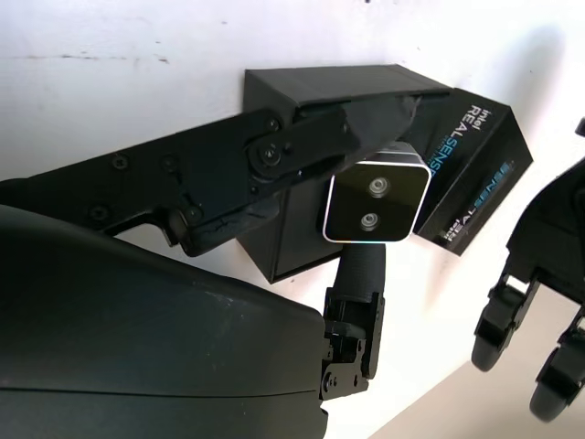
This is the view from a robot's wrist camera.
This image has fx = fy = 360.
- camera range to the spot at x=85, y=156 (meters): 0.13
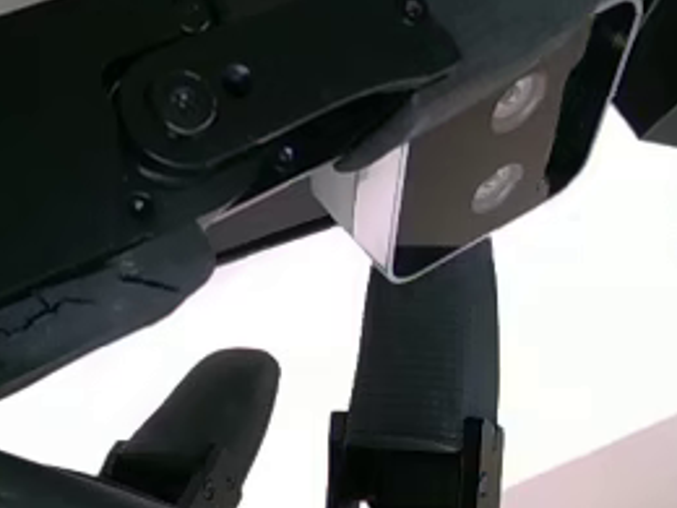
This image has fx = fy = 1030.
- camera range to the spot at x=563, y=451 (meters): 0.74
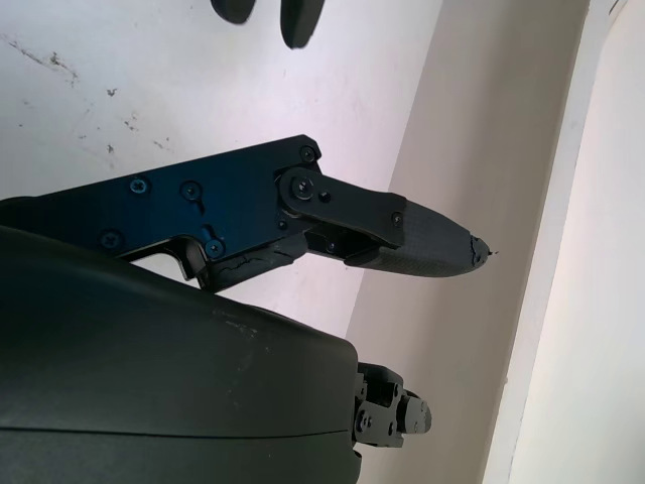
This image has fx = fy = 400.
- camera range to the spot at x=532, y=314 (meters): 0.76
